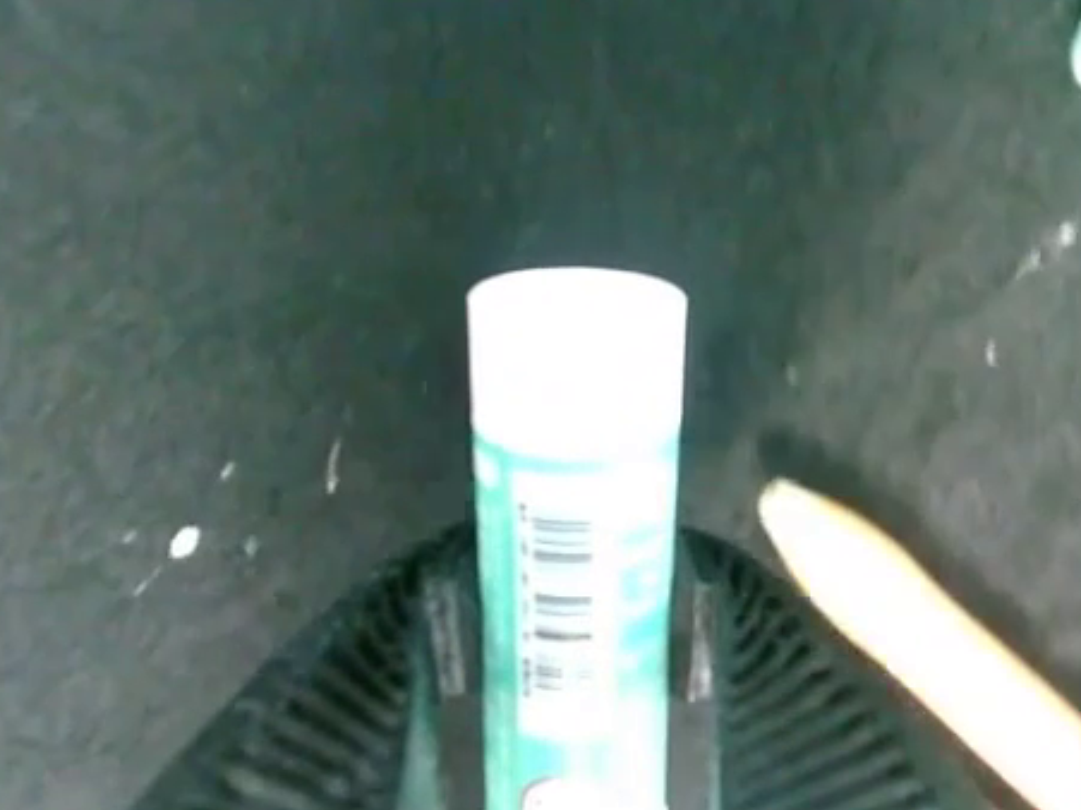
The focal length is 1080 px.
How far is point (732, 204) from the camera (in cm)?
12.5
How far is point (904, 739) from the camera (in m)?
0.10
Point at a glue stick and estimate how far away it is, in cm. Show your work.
Position in the image: (574, 480)
Opposite edges: (482, 623), (669, 623)
Size in the image = 669 - 482 = 187 px
Physical size ≈ 2.1 cm
Distance from the camera = focal length · physical size / size in the image = 1080 · 2.1 / 187 = 12.1 cm
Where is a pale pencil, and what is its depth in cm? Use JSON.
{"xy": [981, 693], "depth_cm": 13.8}
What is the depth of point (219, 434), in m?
0.13
